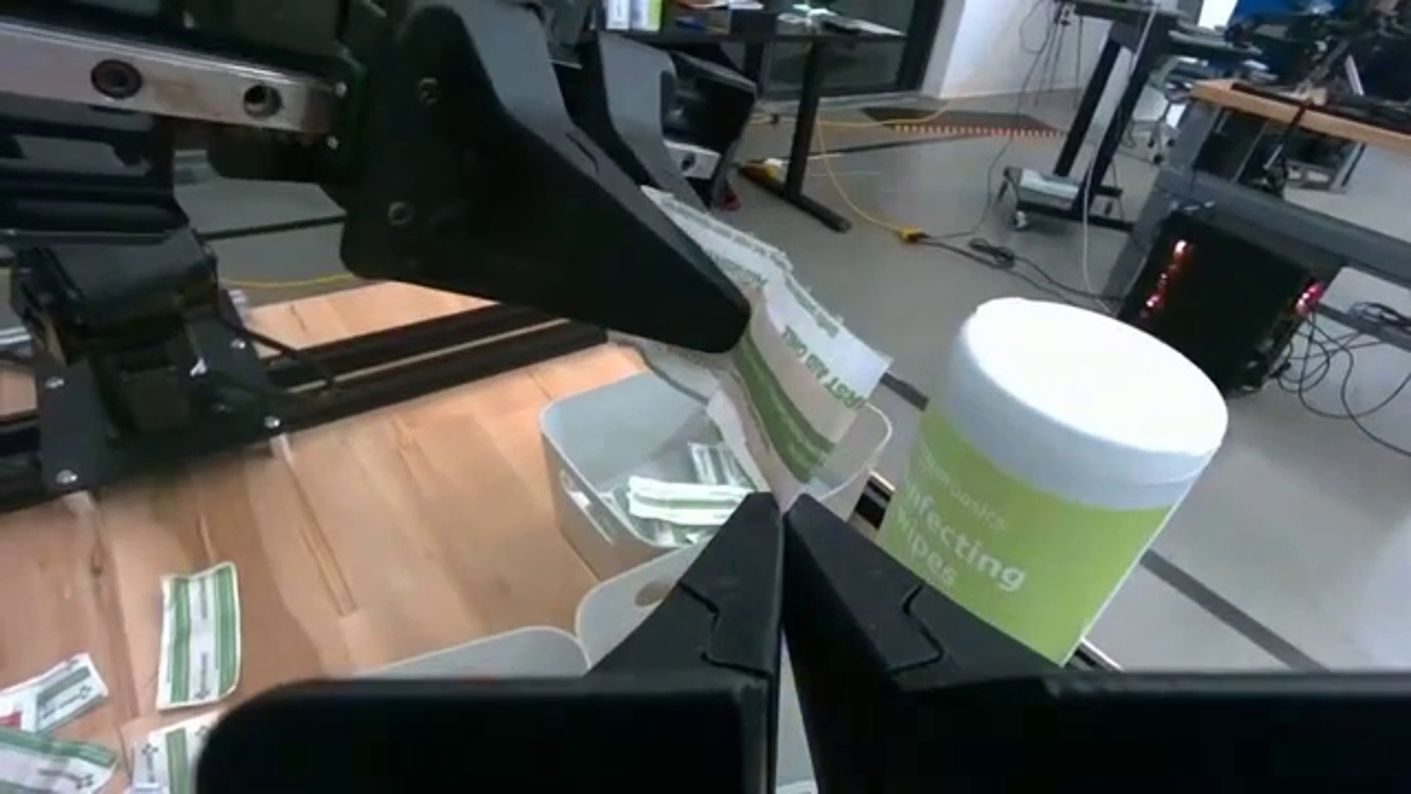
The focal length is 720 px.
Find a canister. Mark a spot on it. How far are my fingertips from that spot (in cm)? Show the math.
Where the fingertips would meet: at (788, 518), depth ≈ 10.9 cm
Canister: at (1059, 486), depth ≈ 26.2 cm
Forward = object depth - fingertip depth = 26.2 - 10.9 = 15.3 cm
Right of the fingertips ≈ 11.5 cm
Down from the fingertips ≈ 1.5 cm
Straight-line distance = √(forward² + right² + down²) = √(15.3² + 11.5² + 1.5²) = 19.2 cm
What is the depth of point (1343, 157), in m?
2.33
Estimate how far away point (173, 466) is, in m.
0.46
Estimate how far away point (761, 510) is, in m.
0.10
